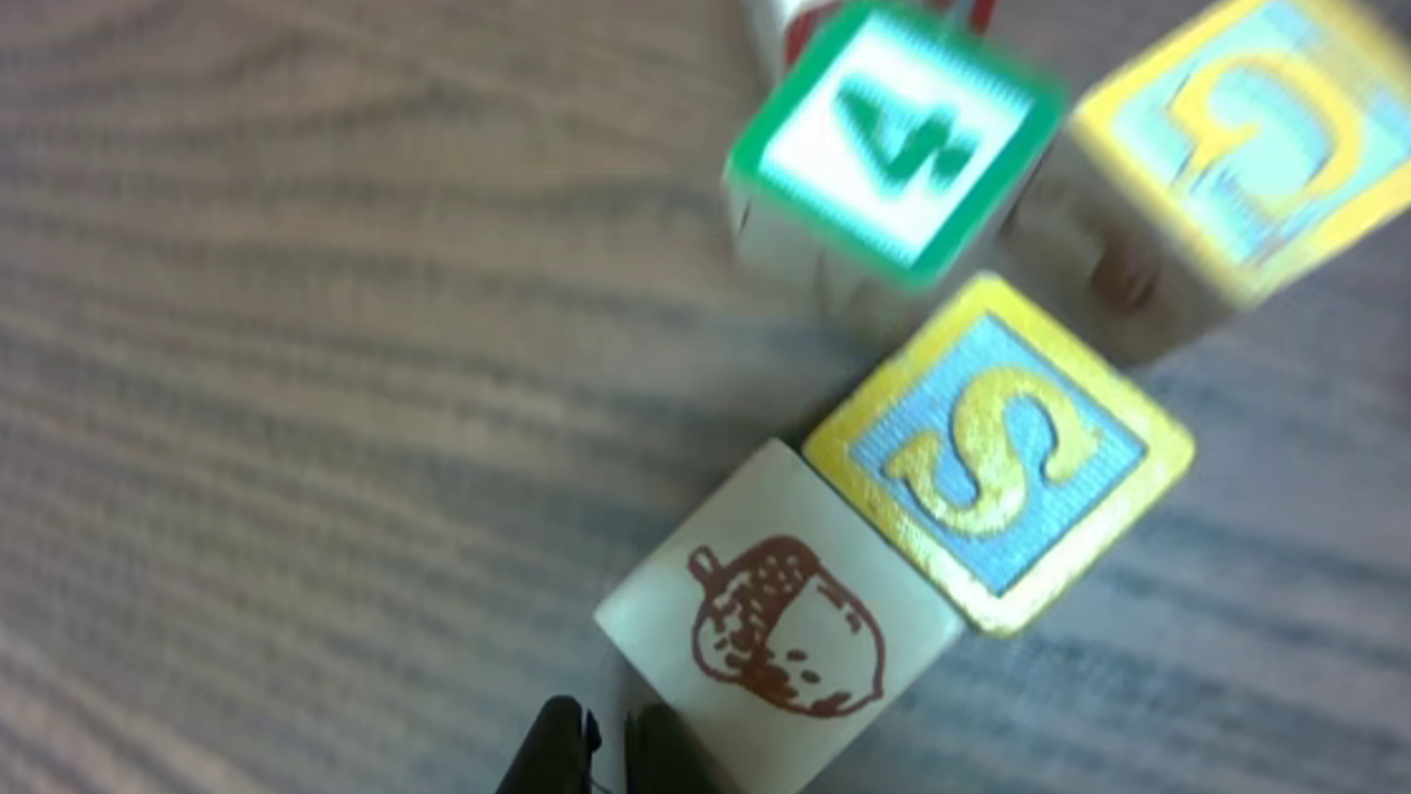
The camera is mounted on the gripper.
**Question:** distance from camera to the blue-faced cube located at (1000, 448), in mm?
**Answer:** 89 mm

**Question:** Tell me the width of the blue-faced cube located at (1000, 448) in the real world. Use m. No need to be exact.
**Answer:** 0.03 m

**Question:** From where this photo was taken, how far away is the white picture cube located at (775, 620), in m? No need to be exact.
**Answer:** 0.09 m

